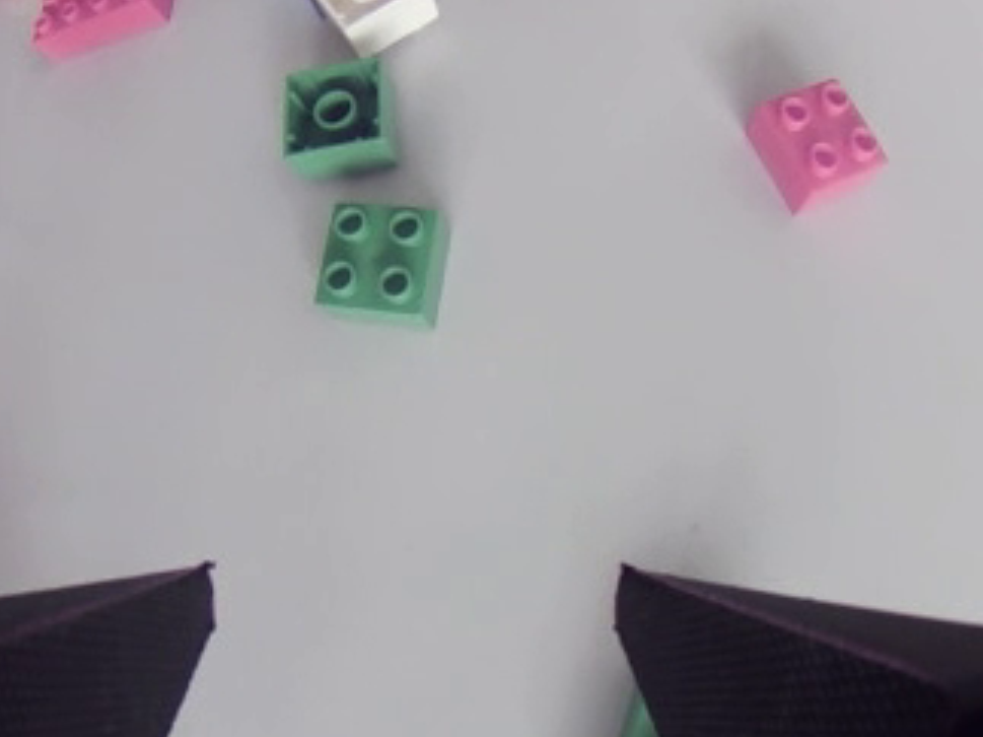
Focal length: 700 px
* **the small pink brick at (811,138) depth (centimetres):** 16.5
* **width (the square green brick at (378,284)) (centimetres):** 3.3
* **measured depth of the square green brick at (378,284) (centimetres):** 18.3
* **straight-line distance the small pink brick at (811,138) to the square green brick at (378,284) (centimetres):** 13.1
